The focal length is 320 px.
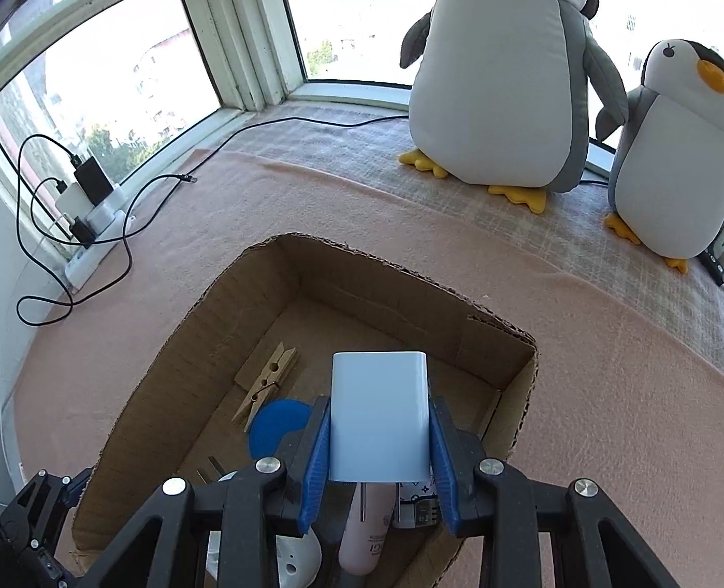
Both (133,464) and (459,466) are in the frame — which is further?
(133,464)

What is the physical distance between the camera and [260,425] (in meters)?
0.16

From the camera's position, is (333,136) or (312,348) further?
(333,136)

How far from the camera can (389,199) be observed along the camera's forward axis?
0.923 ft

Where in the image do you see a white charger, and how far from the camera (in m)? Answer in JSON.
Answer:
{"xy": [378, 403], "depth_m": 0.104}

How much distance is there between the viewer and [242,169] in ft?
1.20

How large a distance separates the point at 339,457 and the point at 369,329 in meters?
0.11

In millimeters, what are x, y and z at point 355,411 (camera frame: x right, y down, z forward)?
(-3, 40, 103)

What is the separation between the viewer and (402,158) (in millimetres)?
309

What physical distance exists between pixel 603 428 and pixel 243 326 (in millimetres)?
239

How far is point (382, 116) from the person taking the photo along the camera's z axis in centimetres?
39.0

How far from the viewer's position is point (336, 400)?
0.11m

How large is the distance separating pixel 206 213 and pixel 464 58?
30.1cm

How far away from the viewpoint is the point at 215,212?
12.63 inches

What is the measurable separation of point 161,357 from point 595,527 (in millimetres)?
196

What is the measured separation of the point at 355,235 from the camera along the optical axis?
26.1cm

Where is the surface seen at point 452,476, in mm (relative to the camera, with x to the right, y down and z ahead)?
(23, 46, 69)

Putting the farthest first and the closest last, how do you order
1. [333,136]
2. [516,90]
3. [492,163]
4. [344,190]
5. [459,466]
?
[333,136] → [344,190] → [492,163] → [516,90] → [459,466]
